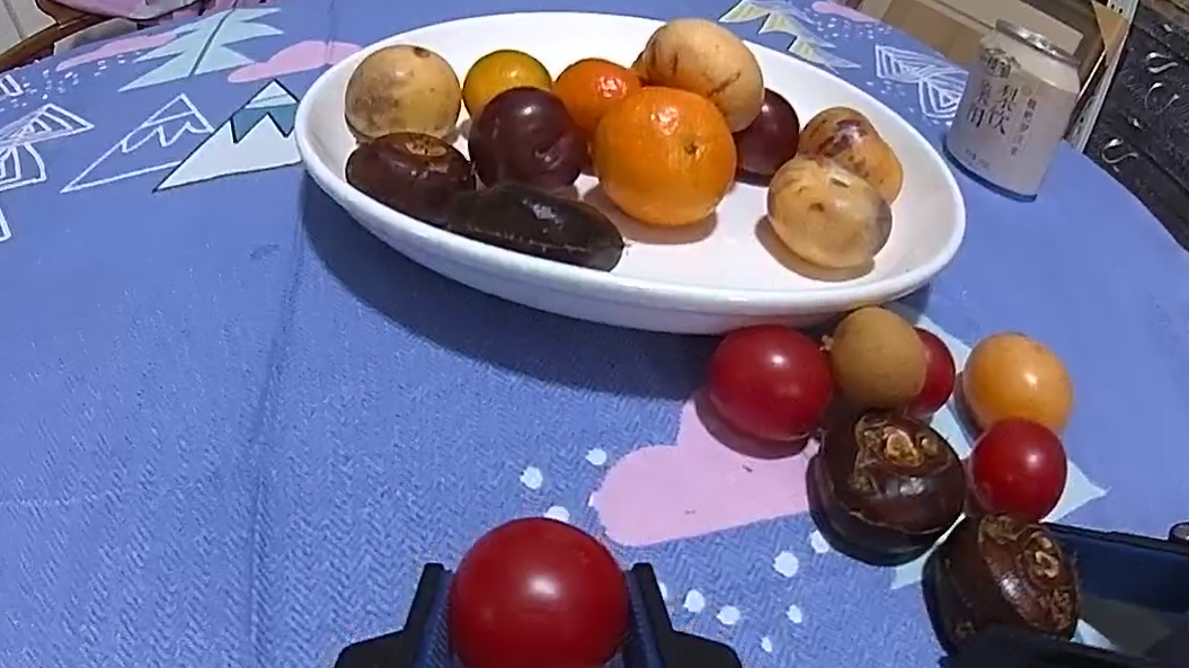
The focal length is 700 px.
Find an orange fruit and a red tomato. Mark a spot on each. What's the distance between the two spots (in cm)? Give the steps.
Orange fruit: pixel (667, 159), depth ≈ 19.9 cm
Red tomato: pixel (535, 611), depth ≈ 10.2 cm
Gap in the image plane ≈ 11.5 cm
Depth gap = 19.9 − 10.2 = 9.7 cm
Distance = √(gap in the image plane² + depth gap²) = √(11.5² + 9.7²) = 15.0 cm
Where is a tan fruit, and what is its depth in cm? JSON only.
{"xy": [699, 56], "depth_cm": 20.6}
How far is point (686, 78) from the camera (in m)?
0.21
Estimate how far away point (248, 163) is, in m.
0.27
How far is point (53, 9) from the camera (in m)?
0.72
